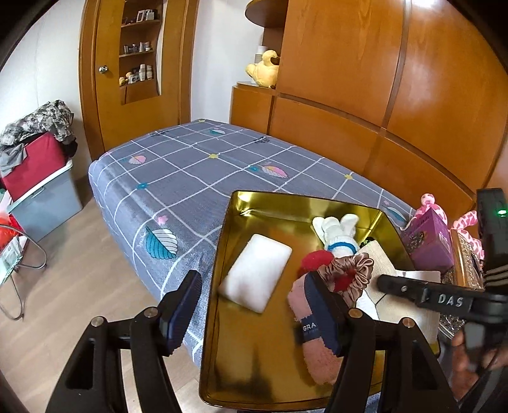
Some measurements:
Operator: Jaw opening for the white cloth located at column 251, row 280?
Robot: 2 inches.
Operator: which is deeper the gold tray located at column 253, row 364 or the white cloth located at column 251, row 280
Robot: The white cloth.
